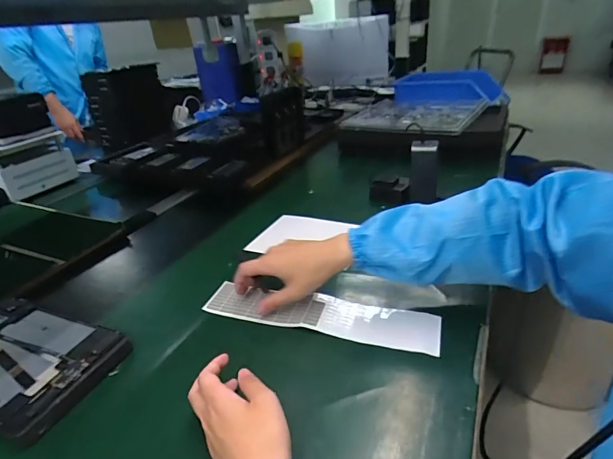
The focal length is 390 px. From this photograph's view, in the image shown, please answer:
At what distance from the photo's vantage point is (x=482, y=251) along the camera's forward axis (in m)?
0.458

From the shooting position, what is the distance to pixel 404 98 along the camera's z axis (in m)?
1.280

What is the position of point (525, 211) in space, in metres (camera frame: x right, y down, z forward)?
(0.236, -0.020, 0.427)

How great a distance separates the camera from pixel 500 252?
1.508 ft

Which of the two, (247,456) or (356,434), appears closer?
(247,456)

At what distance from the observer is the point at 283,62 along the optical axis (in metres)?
1.778

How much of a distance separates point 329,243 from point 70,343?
359 mm

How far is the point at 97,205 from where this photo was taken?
3.683ft

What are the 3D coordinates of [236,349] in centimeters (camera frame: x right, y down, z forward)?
(-8.8, 15.1, 48.8)

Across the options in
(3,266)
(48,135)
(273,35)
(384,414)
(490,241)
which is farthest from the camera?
(273,35)

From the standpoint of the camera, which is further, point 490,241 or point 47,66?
point 47,66

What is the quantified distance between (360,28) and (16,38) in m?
1.499

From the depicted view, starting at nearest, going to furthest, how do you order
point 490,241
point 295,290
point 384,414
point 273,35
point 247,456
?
point 247,456 < point 384,414 < point 490,241 < point 295,290 < point 273,35

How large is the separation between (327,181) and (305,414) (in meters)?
0.878

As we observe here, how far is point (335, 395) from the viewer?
0.420 m

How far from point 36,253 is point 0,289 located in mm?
109

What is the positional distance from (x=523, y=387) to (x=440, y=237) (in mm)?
1050

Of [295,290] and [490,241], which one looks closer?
[490,241]

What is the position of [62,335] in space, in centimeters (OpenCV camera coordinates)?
(-32.4, 14.1, 50.4)

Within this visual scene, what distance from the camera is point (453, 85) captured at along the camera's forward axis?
49.58 inches

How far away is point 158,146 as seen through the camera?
4.076ft

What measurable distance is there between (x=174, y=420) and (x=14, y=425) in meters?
0.166

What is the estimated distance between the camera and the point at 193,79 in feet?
7.138
